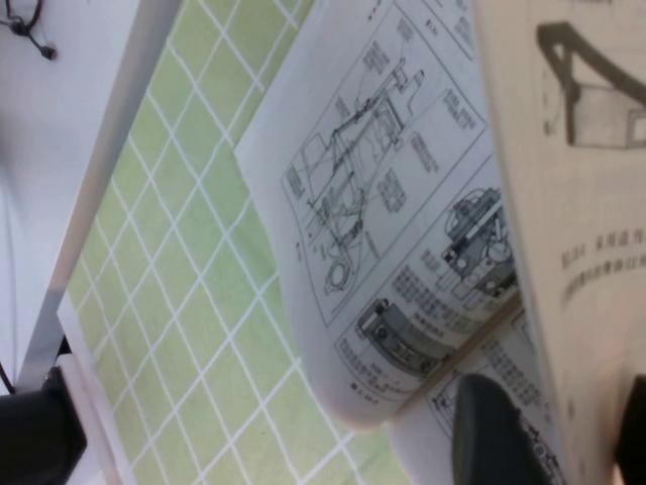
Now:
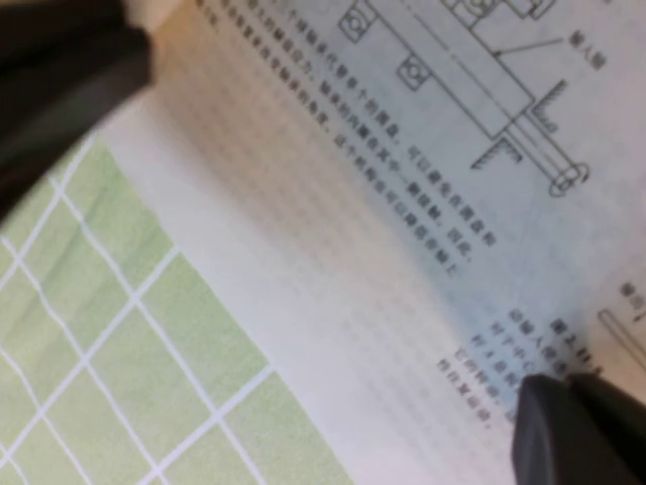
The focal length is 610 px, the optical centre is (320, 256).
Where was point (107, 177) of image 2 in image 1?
[385, 453]
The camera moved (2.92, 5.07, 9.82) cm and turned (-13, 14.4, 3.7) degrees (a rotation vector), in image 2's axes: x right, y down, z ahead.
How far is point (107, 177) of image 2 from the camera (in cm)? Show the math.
Match in image 1: (385, 453)
Lens distortion: small
Corrected for the turn = (385, 453) rotated by (13, -14.4, -3.7) degrees = (239, 309)
Disparity in x = 239 - 107 = 132 px
Pixels from centre = 239 - 320 = -81 px
Depth = (focal length × move right - pixels from centre × move ahead) / disparity = (610 × 2.92 - (-81) × 9.82) / 132 = (1781.2 - (-795.42)) / 132 = 2576.62 / 132 = 19.5 cm
